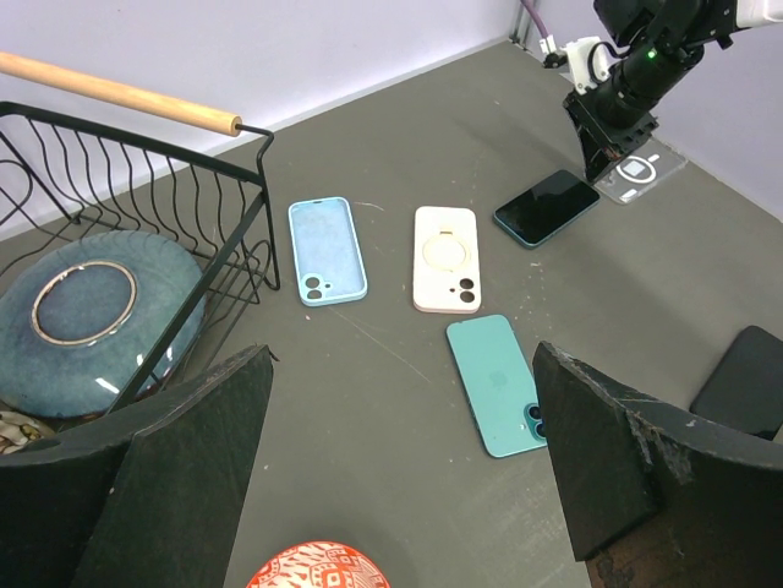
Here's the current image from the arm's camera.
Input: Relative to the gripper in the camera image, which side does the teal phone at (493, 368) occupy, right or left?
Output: Right
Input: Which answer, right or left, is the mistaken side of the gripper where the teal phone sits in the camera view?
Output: Left
